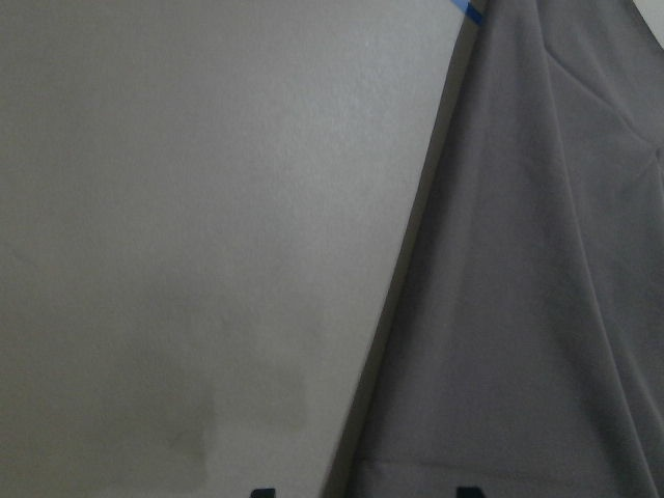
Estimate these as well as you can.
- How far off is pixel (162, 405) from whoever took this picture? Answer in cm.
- 16.4 cm.
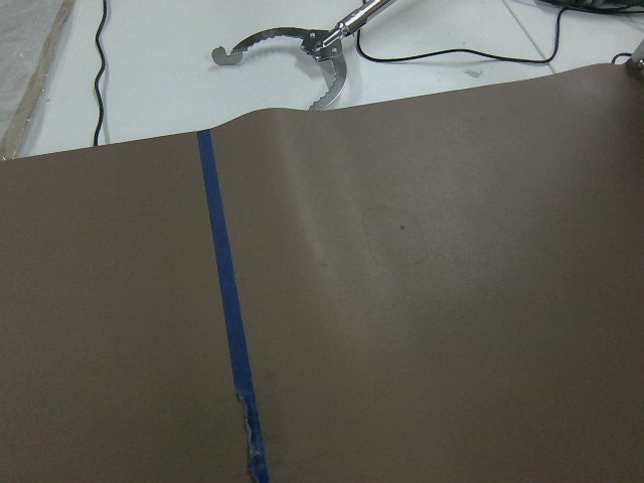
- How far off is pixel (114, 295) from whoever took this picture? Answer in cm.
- 28.8 cm.
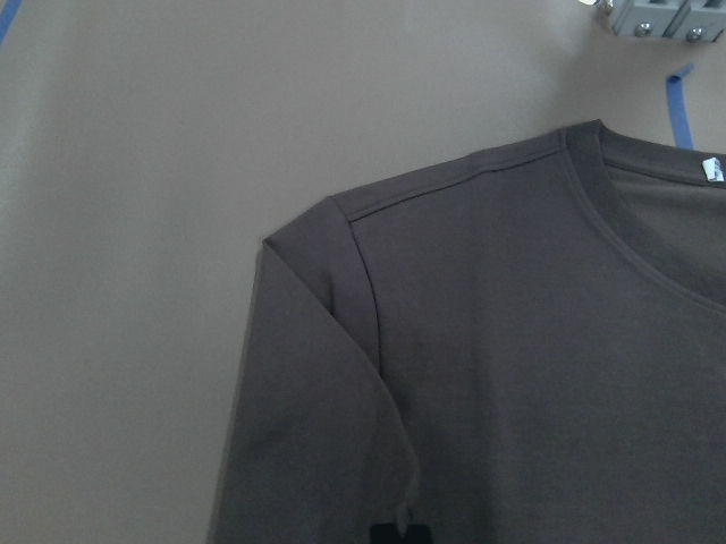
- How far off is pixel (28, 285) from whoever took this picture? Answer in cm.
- 24.6 cm.
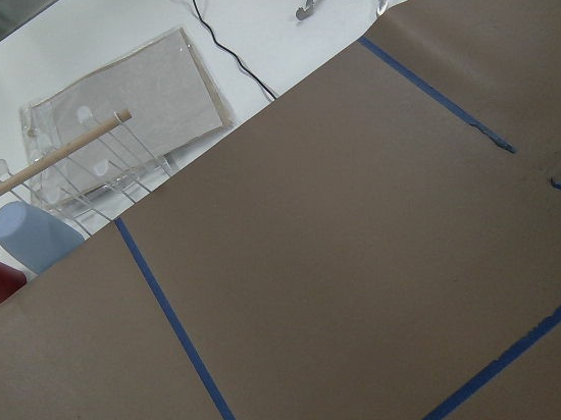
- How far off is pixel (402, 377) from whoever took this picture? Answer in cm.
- 44.6 cm.
